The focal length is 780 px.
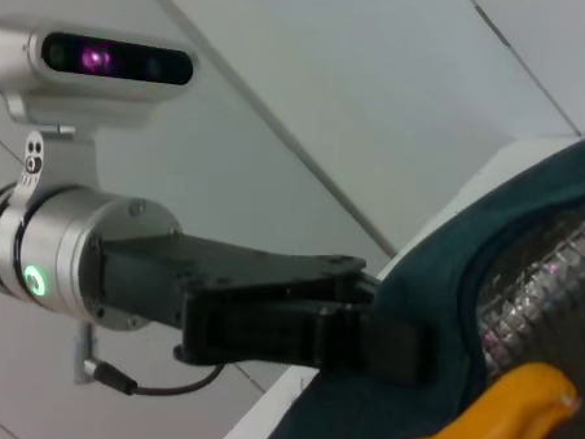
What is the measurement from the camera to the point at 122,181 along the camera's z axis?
4.181 ft

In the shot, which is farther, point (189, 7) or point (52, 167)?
point (189, 7)

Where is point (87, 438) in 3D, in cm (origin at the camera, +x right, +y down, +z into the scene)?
(-34.4, 36.7, 134.2)

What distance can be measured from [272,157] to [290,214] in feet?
0.338

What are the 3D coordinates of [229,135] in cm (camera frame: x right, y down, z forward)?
(-10.4, -13.9, 128.7)

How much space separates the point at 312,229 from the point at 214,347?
1.084 meters

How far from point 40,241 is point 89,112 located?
6.7 cm

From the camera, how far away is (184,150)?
1281 mm

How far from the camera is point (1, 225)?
354mm

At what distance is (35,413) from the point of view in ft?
4.324

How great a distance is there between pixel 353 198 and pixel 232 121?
24.1 centimetres

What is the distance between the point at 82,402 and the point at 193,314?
115.3 cm

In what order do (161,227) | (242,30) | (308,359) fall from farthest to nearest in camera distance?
(242,30) → (161,227) → (308,359)

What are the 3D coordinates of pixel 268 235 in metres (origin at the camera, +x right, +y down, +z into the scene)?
(-0.041, 0.026, 1.334)

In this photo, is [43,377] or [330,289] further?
[43,377]

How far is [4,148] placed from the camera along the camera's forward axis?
1.226m

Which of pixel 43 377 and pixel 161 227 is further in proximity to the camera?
pixel 43 377

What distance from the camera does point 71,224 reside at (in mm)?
326

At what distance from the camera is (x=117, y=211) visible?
0.328m

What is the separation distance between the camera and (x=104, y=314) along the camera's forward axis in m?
0.323

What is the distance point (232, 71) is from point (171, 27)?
0.131 metres

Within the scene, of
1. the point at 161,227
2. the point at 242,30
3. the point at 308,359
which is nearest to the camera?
the point at 308,359

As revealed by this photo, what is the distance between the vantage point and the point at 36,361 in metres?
1.302
